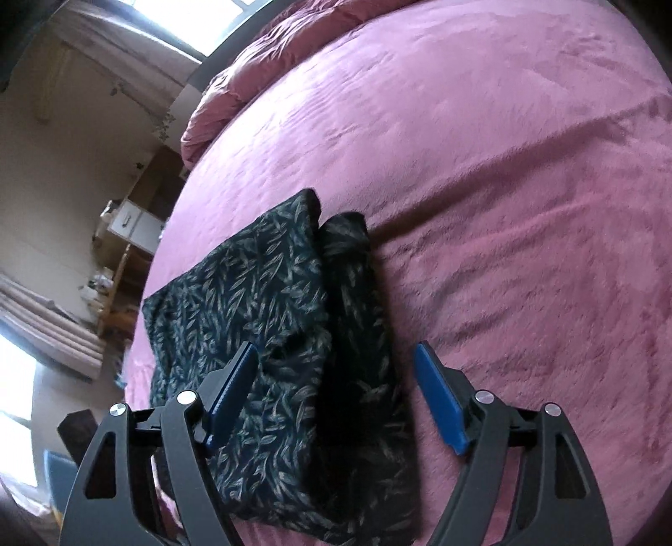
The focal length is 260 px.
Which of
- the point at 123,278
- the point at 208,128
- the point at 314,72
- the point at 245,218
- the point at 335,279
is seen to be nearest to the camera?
the point at 335,279

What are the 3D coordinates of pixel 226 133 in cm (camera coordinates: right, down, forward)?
(-38.0, -51.7, 73.1)

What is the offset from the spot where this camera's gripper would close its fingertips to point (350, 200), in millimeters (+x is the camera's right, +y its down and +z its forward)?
(8, -94, 43)

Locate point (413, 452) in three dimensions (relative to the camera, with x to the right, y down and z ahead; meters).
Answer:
(0.032, 0.070, 0.091)

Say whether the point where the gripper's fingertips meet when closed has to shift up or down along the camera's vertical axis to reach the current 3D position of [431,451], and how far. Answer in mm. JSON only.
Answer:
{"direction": "down", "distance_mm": 34}

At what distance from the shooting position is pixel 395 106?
0.639 feet

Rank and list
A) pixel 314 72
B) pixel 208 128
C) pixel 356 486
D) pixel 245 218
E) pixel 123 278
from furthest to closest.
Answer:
1. pixel 123 278
2. pixel 208 128
3. pixel 314 72
4. pixel 245 218
5. pixel 356 486

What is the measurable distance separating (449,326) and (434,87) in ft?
0.69

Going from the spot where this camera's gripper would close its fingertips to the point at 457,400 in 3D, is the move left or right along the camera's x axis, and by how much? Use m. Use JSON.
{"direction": "right", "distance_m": 0.037}

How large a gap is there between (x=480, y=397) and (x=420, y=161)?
14.1cm

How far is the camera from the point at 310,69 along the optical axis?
0.48 metres

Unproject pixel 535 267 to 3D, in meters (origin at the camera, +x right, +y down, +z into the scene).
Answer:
(0.086, -0.008, 0.091)

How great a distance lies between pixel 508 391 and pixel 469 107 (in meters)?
0.18

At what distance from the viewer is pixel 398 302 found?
0.413 ft

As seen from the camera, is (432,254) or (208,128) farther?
(208,128)

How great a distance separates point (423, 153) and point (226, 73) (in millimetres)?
1222

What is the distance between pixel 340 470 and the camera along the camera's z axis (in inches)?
3.41

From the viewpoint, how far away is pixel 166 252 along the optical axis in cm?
52.7

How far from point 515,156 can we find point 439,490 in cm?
17.1

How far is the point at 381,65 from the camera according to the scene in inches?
10.27

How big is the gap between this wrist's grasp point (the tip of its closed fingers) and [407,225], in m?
0.08

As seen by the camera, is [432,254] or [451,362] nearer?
[451,362]

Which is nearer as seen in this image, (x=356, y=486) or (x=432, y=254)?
(x=356, y=486)

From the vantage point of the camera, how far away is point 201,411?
0.230 feet

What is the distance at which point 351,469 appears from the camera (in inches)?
3.39

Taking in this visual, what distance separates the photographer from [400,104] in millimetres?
192

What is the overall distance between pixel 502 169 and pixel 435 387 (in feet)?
0.39
